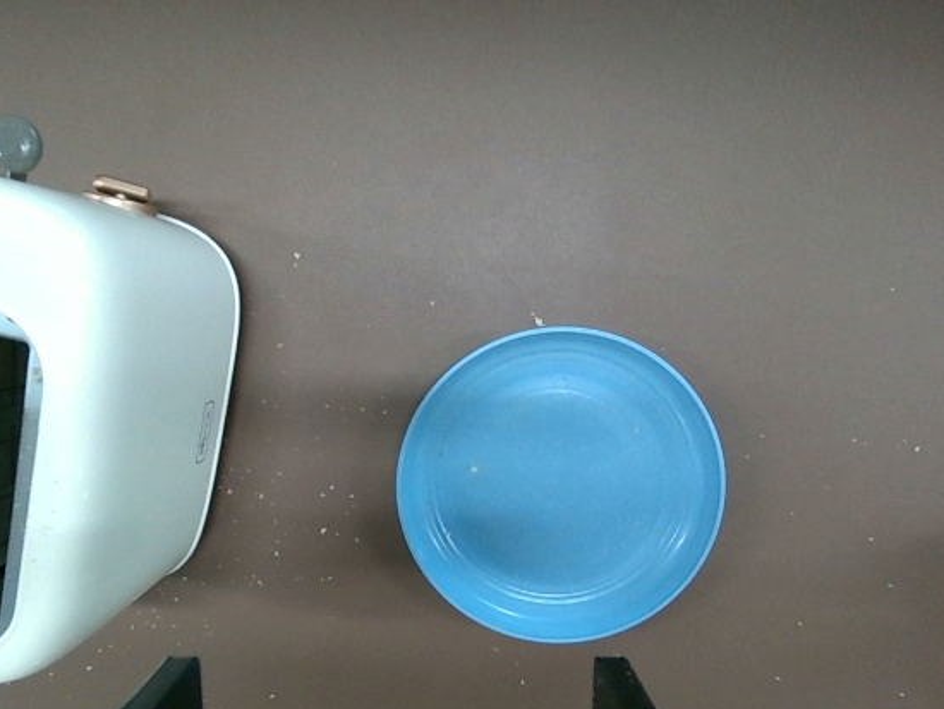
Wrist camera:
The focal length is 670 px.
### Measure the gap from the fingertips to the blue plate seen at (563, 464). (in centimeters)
~27.4 cm

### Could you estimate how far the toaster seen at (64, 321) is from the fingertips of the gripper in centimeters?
~20.1 cm

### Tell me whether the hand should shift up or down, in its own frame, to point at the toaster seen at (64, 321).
up

